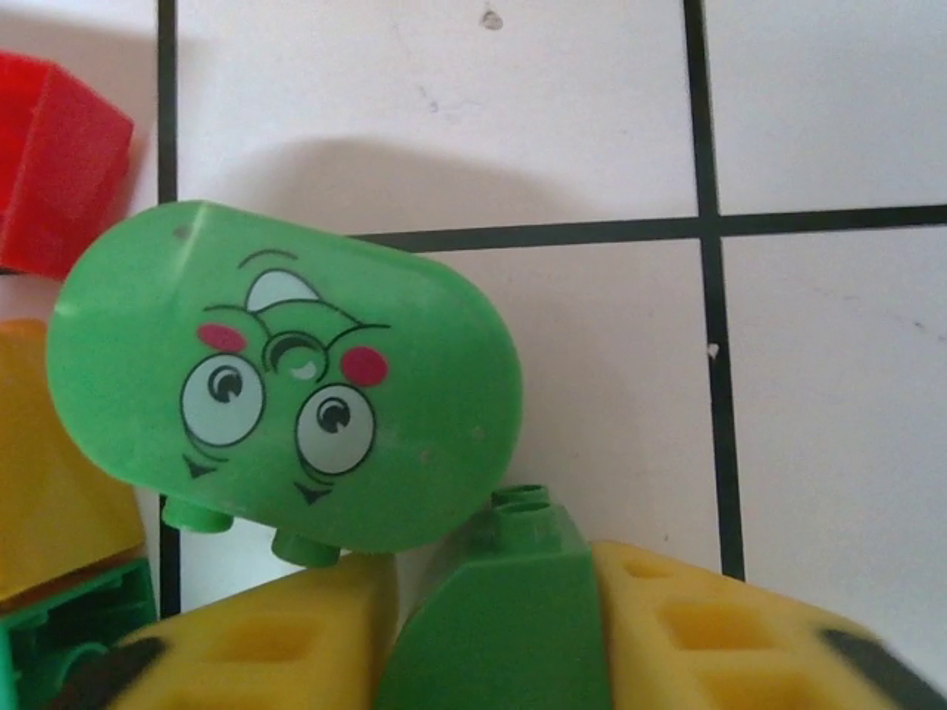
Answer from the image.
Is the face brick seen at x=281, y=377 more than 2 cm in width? Yes.
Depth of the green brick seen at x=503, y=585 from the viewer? 7.4 cm.
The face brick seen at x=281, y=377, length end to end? 6.3 cm.
